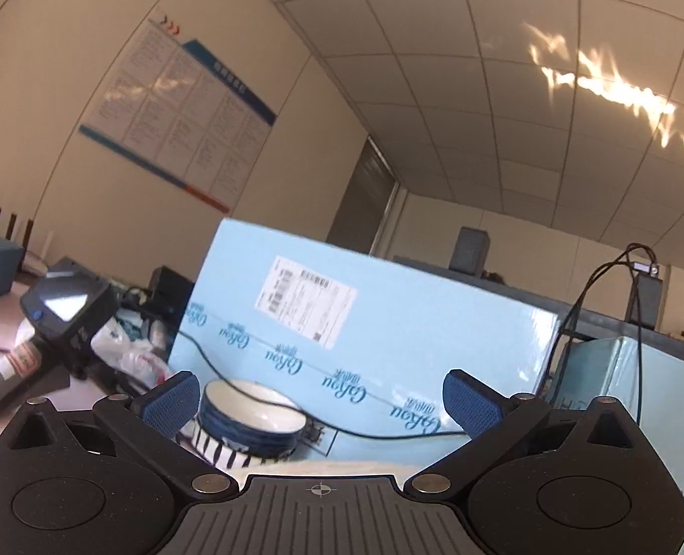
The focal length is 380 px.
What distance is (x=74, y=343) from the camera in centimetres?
26.1

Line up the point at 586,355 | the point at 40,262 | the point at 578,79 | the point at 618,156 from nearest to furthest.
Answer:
the point at 586,355
the point at 40,262
the point at 578,79
the point at 618,156

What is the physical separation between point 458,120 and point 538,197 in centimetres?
125.1

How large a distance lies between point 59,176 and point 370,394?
1.70 m

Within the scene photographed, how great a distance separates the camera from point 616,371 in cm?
27.3

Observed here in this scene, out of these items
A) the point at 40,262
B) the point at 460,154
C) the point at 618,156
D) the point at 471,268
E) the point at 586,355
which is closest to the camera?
the point at 586,355

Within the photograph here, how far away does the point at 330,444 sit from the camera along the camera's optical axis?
384mm

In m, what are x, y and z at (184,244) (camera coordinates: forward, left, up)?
(2.098, 0.939, 0.199)

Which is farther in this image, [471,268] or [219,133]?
[219,133]

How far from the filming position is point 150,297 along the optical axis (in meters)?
0.56

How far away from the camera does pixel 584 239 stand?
3513 mm

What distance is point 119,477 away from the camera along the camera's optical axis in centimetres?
5.4

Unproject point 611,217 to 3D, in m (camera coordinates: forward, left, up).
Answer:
(2.864, -2.571, 0.580)

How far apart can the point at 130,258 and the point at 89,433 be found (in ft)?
6.66

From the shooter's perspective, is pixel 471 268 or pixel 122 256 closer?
pixel 471 268

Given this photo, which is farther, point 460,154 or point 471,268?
point 460,154

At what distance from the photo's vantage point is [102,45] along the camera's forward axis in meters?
1.23

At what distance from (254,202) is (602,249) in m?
3.58

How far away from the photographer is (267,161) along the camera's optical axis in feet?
8.10

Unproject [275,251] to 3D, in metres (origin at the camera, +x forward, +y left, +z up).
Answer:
(0.483, 0.086, 0.034)

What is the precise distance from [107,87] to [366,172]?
2.70 m

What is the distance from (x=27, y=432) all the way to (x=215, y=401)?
29.4cm

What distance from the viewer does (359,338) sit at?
403mm
